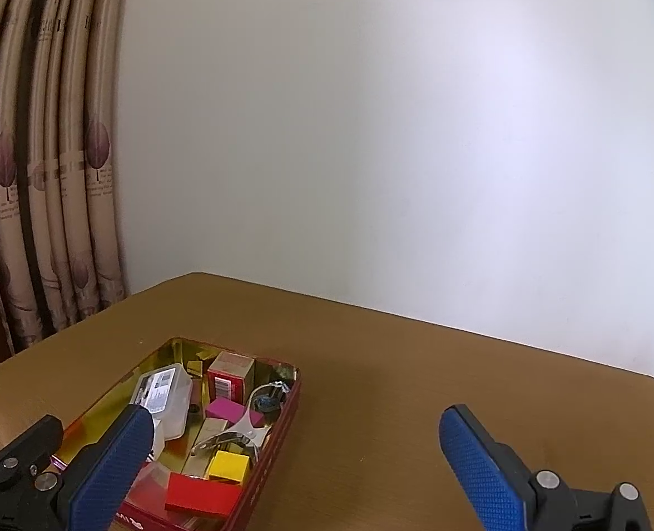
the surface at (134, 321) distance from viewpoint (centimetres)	53.2
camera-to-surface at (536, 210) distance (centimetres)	54.9
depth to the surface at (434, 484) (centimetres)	28.7
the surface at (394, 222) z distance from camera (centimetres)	64.5
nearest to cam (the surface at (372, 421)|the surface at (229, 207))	surface at (372, 421)
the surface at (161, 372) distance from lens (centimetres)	32.9
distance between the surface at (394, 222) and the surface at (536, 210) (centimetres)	28.3
